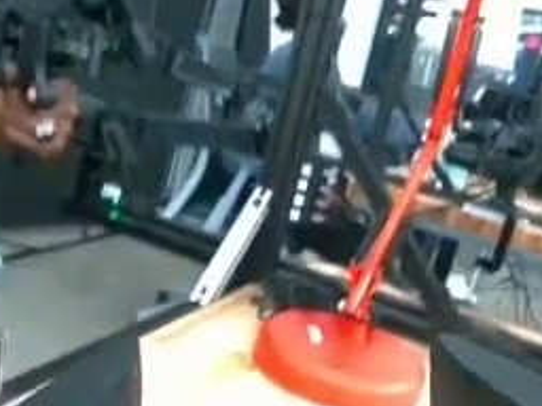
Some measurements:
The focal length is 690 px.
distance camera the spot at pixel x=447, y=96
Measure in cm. roughly 67.3 cm
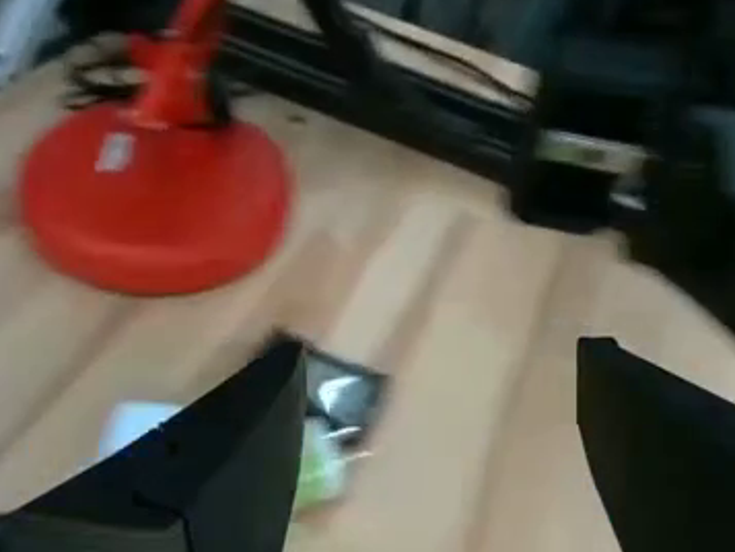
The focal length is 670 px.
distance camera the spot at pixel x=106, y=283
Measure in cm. roughly 33.6 cm
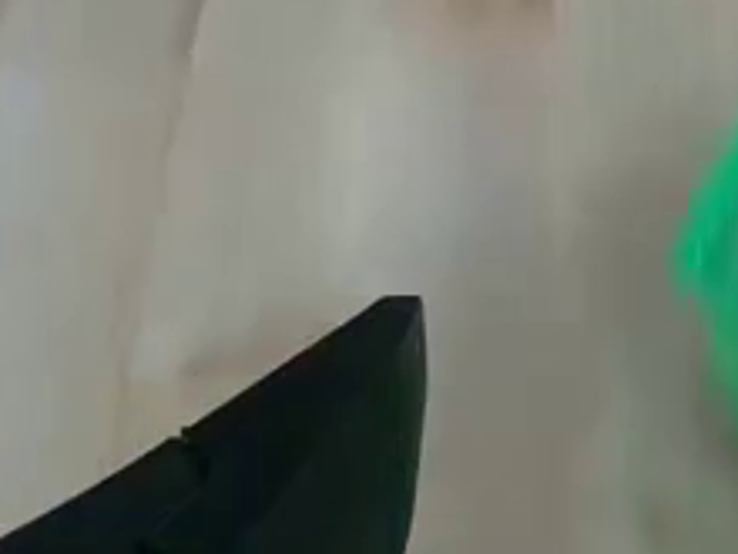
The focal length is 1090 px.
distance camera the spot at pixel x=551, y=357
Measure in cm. roughly 21.5 cm
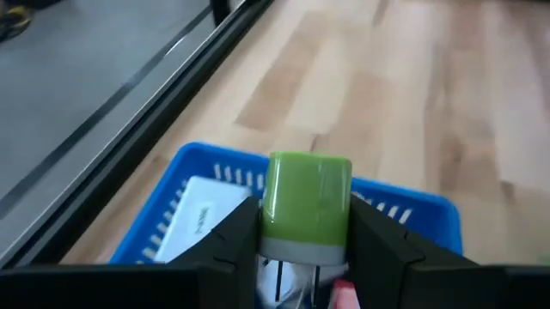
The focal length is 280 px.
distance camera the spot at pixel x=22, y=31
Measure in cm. roughly 208.5 cm
